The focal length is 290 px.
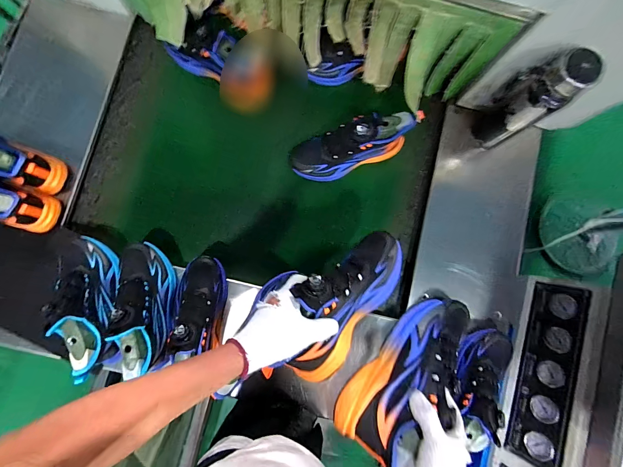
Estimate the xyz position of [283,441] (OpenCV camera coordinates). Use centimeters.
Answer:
(-4.1, 30.2, 42.5)

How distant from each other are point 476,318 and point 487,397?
187mm

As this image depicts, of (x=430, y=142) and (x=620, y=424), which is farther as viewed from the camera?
(x=430, y=142)

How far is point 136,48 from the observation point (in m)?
0.691

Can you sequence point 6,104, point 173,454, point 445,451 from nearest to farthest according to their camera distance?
point 445,451 → point 6,104 → point 173,454

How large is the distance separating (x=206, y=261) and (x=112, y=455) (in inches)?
13.35

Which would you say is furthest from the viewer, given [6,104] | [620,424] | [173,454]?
[173,454]

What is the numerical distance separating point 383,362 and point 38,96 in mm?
897

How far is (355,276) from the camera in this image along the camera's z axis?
444 mm

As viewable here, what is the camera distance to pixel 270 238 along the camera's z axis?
68.4 centimetres

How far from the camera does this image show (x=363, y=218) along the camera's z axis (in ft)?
2.266

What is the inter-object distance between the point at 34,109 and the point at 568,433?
1360 millimetres

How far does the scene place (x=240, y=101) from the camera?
2.042 feet

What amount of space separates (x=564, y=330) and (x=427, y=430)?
53.4 cm

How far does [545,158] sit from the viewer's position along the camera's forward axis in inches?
58.66

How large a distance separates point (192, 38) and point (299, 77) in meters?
0.230

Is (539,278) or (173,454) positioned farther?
(173,454)

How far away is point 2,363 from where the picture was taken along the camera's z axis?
120.0cm

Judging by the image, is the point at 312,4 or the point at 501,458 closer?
the point at 312,4

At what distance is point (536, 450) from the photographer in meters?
0.656

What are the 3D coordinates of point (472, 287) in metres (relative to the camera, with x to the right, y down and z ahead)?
(0.386, 0.130, 0.702)

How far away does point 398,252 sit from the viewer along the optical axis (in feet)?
1.598

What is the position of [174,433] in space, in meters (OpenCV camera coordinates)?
(-0.485, 0.709, 1.039)
